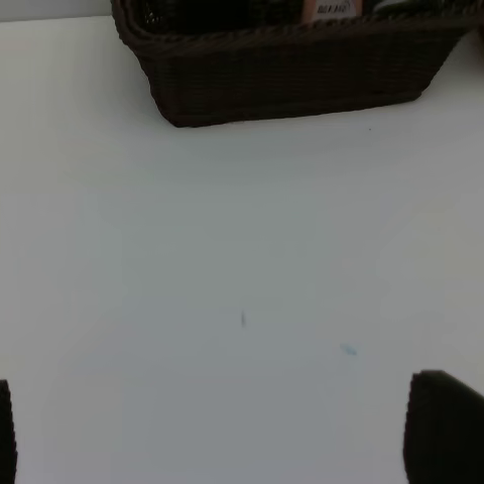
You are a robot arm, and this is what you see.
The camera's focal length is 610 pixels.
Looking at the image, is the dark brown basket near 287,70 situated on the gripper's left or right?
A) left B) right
B
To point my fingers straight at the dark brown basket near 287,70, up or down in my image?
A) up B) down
A
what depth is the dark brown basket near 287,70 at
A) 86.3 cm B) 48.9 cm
B
